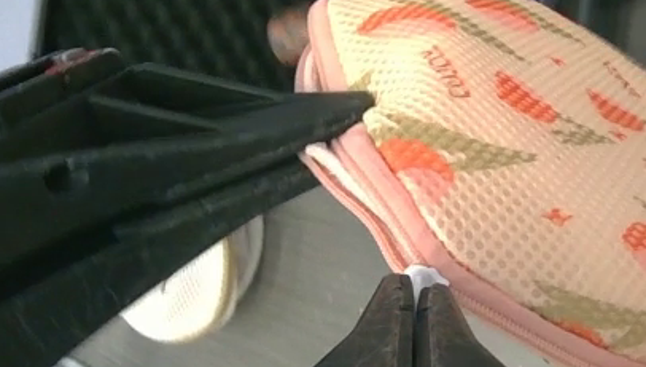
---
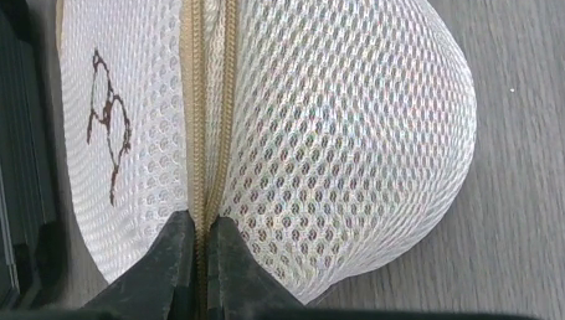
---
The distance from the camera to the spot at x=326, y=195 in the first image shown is 0.575 meters.
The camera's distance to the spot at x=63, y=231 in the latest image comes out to 0.319 meters.
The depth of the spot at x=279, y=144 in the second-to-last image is 0.185 meters.
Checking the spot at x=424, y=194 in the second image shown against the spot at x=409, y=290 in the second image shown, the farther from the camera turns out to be the spot at x=409, y=290 in the second image shown.
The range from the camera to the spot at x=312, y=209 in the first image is 0.584 meters.
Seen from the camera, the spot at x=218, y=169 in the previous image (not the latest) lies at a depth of 0.182 meters.
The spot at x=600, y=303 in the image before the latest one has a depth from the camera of 0.166 meters.
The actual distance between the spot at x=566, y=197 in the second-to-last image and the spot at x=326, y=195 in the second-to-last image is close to 0.398 meters.
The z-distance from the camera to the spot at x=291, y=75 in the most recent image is 0.143 meters.
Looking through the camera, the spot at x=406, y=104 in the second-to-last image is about 0.186 meters away.
